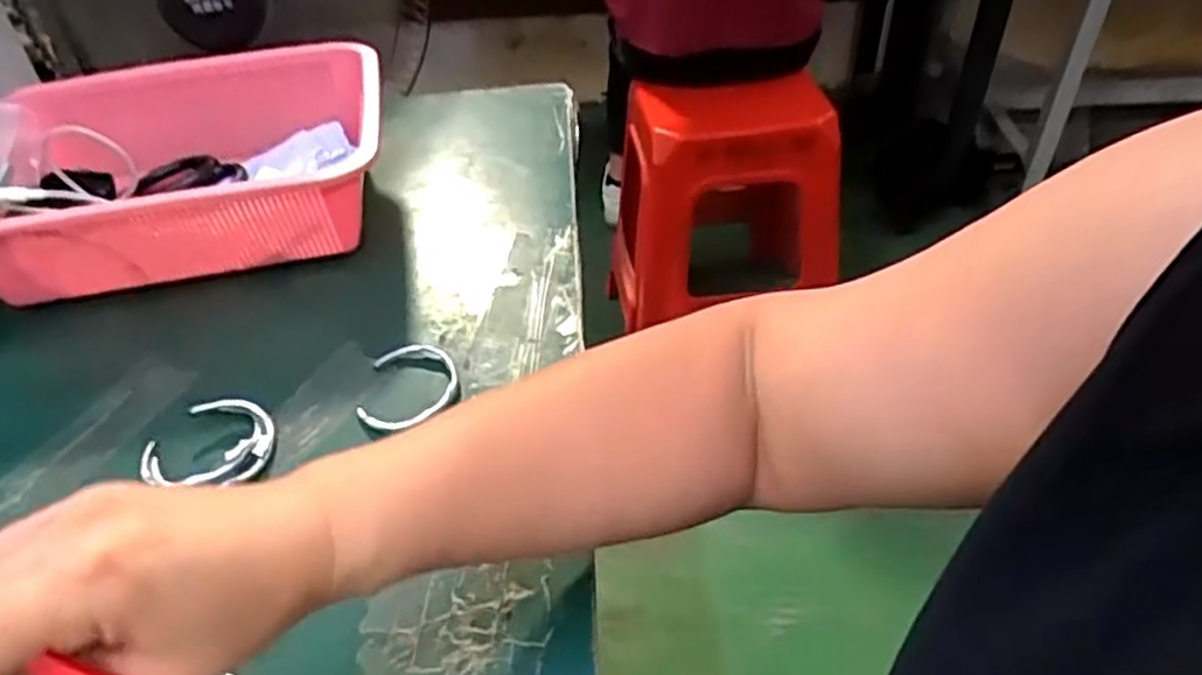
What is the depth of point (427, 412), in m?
0.486
